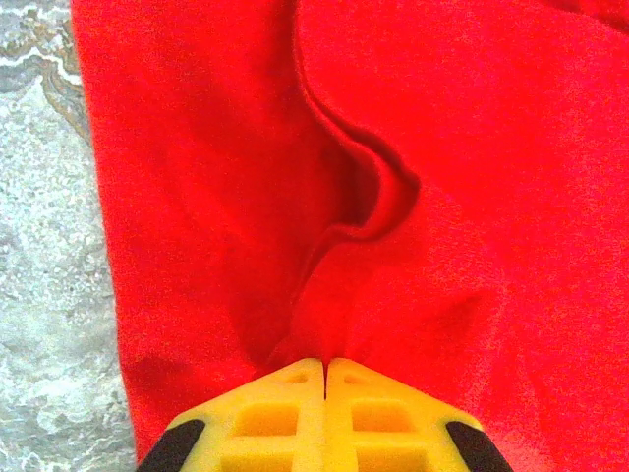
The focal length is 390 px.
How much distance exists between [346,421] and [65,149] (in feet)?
0.300

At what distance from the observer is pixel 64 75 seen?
94 mm

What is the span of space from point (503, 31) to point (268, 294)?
95 millimetres

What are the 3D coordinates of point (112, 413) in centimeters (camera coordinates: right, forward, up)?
(-5.6, 10.2, -4.7)

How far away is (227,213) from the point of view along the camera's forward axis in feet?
0.330

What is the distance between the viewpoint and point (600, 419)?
118 millimetres

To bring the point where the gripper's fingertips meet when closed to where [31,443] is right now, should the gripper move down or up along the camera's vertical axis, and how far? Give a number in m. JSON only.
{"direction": "down", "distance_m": 0.019}

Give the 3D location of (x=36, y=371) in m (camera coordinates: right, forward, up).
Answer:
(-0.073, 0.098, -0.035)

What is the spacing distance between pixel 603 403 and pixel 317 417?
0.106m

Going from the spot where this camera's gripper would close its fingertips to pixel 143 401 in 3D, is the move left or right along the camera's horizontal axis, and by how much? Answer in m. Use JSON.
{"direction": "left", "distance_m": 0.047}

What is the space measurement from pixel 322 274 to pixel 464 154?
51mm

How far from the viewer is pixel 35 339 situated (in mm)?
98

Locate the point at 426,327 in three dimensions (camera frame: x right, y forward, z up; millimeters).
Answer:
(28, 101, -24)

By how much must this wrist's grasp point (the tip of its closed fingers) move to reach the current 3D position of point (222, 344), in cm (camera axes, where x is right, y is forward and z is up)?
(-2.6, 0.7, 0.7)

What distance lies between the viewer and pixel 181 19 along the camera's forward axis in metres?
0.093

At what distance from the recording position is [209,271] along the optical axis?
3.95 inches

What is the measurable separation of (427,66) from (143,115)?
0.074m

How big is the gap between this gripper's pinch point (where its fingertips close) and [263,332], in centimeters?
2.1

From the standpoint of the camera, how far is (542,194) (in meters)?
0.109

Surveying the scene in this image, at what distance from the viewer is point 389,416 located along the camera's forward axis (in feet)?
0.232

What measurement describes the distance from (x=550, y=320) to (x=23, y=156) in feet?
0.489

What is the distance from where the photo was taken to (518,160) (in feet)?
0.352
